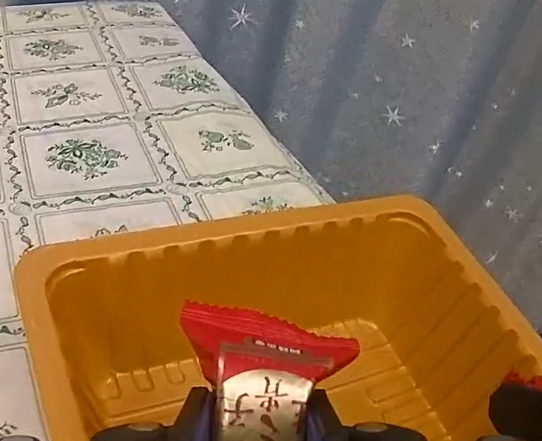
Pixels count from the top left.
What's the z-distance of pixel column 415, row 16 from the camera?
It's about 71.9 cm away.

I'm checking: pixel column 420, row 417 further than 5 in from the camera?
yes

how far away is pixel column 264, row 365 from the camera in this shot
14.3 cm.

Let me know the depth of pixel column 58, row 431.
Roughly 17.3 cm.

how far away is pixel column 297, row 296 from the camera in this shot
29.8 cm, roughly.

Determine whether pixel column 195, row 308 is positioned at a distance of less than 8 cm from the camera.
no

